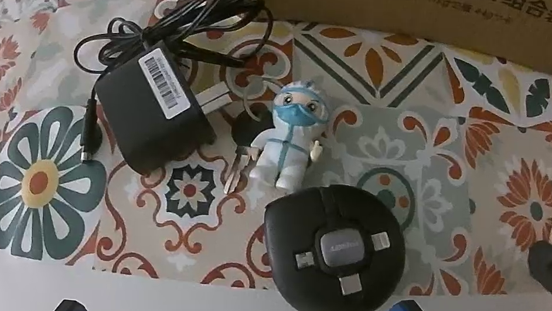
(1) Which way, right or left, should you tell someone standing in front of the camera and facing it to turn so the black adapter is straight ahead?
Solution: right
(2) Would turning the camera left reduce the error in centring the black adapter?
Solution: yes
